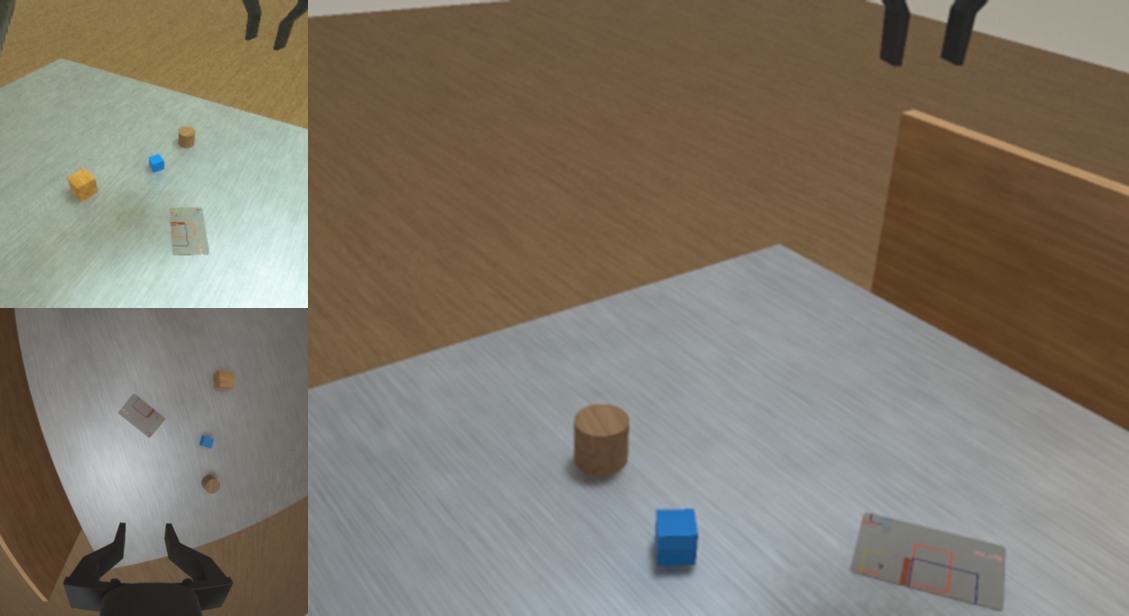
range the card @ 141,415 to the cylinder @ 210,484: 20.8 centimetres
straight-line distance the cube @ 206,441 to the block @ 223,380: 13.5 centimetres
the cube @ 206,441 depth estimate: 38.8 centimetres
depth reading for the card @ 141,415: 38.6 centimetres
